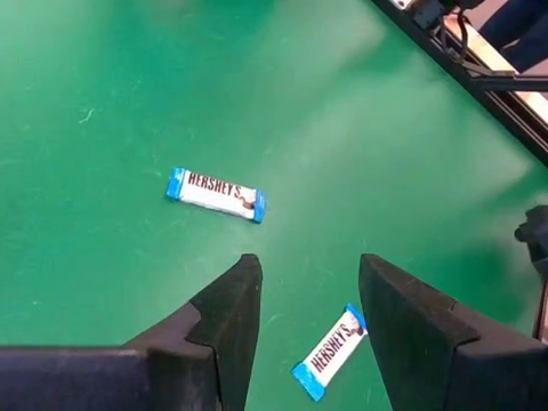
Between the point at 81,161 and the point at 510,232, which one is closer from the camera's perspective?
the point at 81,161

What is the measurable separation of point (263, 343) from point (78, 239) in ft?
0.580

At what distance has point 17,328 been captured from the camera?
260mm

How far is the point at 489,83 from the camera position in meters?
0.591

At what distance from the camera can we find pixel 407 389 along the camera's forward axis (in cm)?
7.6

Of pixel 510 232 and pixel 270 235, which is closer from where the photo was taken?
pixel 270 235

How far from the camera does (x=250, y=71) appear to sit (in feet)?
1.434

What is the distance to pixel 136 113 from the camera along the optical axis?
35.9 centimetres

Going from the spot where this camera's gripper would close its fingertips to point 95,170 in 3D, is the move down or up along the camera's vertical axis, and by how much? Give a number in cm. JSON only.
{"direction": "up", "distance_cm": 5.0}

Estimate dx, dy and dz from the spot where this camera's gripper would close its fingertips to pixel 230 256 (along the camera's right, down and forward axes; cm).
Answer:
(-5.3, 2.7, 23.3)

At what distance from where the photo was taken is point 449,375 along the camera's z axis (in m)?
0.060

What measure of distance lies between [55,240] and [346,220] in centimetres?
27.9

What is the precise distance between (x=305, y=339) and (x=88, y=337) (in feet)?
0.595

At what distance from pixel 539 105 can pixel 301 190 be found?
0.569 meters

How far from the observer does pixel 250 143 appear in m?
0.399

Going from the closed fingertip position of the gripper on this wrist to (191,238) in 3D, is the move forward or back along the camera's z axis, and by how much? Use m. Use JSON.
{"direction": "forward", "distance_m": 0.225}

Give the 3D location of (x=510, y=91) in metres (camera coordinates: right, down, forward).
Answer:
(0.411, -0.197, 0.630)

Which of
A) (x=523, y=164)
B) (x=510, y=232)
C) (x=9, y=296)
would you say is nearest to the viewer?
(x=9, y=296)

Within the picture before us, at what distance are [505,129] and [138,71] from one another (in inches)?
22.91

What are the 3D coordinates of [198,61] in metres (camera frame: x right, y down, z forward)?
(-0.084, -0.160, 0.413)

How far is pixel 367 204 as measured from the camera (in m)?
0.432

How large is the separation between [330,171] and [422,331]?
367 millimetres

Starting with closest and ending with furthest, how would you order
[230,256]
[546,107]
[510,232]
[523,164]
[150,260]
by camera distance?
[150,260] → [230,256] → [510,232] → [523,164] → [546,107]

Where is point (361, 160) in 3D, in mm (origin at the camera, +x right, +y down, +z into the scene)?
(108, -56, 456)

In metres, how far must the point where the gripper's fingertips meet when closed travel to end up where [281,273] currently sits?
0.251

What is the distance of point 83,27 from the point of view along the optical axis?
37.1 cm

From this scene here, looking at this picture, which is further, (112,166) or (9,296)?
(112,166)
